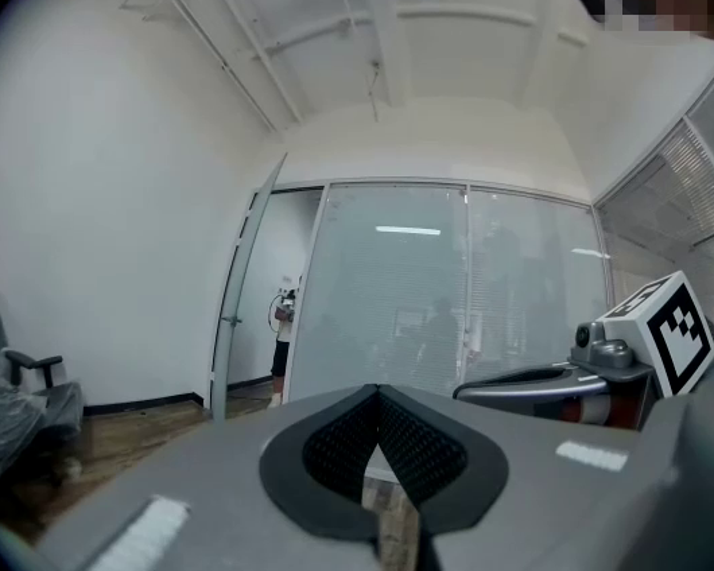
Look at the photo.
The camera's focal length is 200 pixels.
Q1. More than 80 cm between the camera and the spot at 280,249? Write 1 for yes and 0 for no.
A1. 1

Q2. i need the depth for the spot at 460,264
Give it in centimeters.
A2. 127.4 cm

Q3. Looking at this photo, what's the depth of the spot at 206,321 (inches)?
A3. 67.2 in

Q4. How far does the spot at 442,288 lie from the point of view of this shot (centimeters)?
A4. 127.3 cm

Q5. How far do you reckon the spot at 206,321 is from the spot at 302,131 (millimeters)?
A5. 2275 mm

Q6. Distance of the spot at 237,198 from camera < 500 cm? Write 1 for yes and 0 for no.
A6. 1

